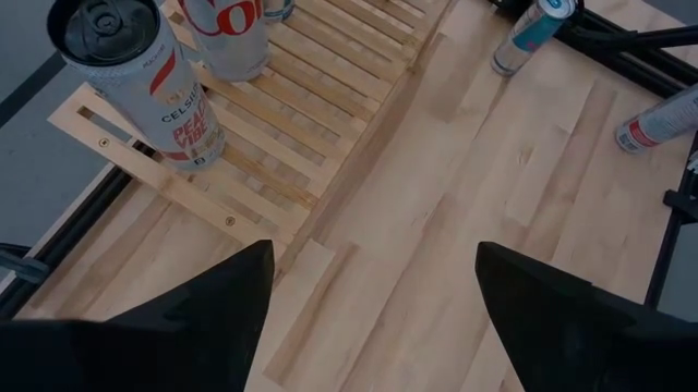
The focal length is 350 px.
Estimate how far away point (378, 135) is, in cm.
54.1
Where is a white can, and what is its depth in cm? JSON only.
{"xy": [665, 121], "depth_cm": 51.1}
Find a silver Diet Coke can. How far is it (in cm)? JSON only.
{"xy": [229, 28], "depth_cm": 27.9}
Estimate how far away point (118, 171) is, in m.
0.464
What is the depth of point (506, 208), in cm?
53.5
